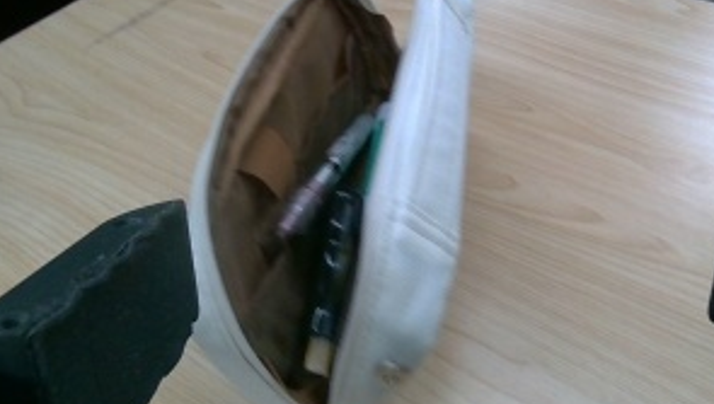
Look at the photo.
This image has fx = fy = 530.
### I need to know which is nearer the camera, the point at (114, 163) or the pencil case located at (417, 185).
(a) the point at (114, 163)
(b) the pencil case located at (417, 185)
(b) the pencil case located at (417, 185)

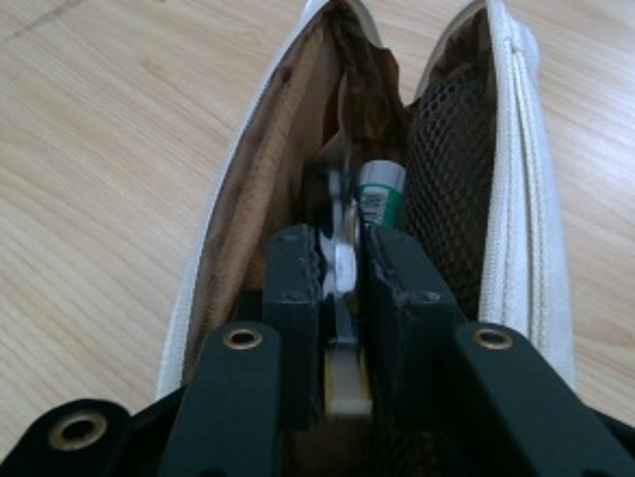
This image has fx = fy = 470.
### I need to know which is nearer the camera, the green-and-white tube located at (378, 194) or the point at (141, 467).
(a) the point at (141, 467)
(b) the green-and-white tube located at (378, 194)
(a) the point at (141, 467)

